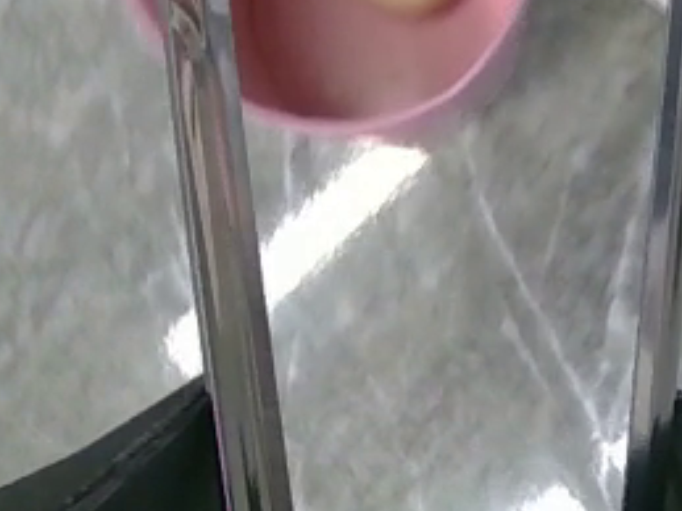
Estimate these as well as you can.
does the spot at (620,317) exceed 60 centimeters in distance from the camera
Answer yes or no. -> no
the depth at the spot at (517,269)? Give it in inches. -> 16 inches
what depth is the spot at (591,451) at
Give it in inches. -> 16 inches
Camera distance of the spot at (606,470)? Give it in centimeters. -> 41 centimeters
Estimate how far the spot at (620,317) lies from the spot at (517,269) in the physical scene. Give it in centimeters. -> 5 centimeters
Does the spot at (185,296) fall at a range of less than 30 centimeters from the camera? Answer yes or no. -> no
